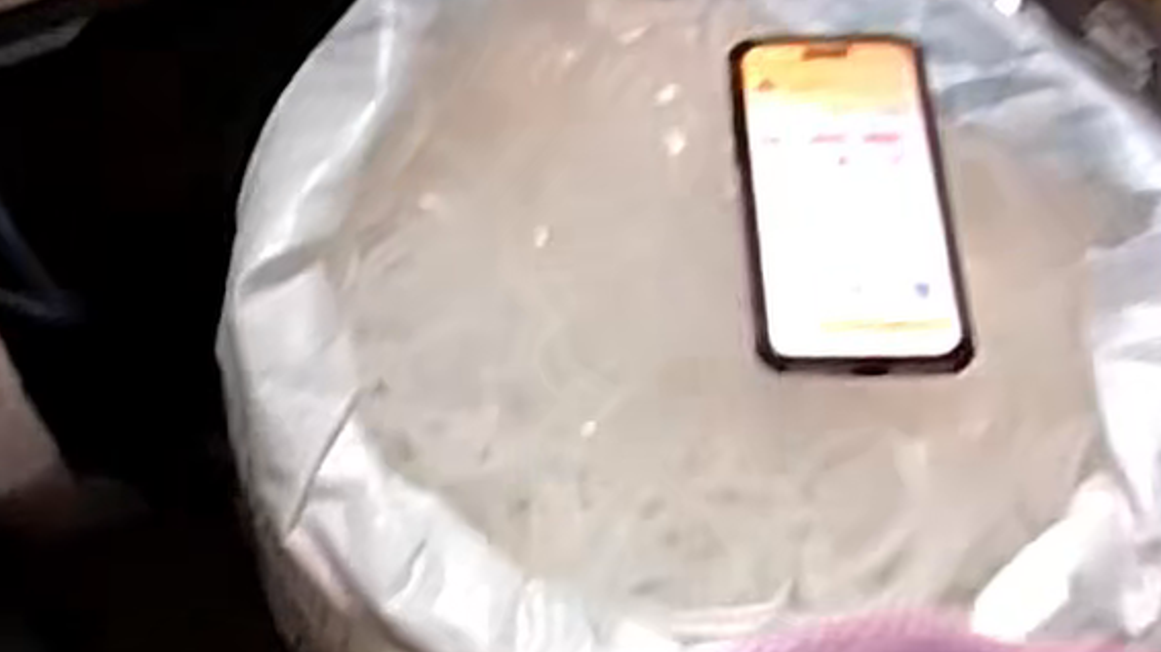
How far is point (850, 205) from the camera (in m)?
0.62
